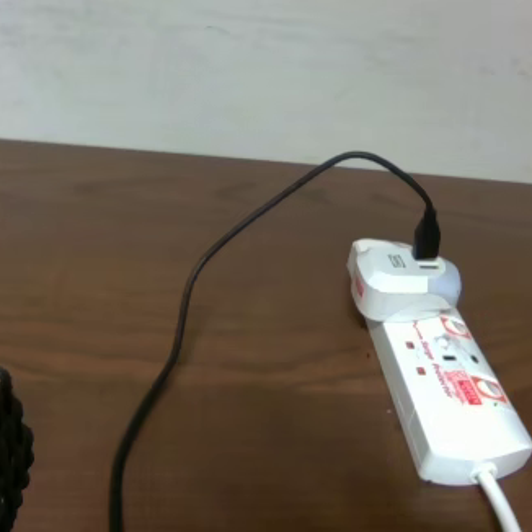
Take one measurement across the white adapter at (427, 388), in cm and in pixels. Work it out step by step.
Actual span ≈ 6.4 cm
Edge pixels: (393, 404), (487, 362)
Apparent span = sqrt((487 - 393)^2 + (404 - 362)^2) = 103 px
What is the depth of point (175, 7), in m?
0.531
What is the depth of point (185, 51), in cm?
55.3
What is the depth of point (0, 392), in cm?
9.1
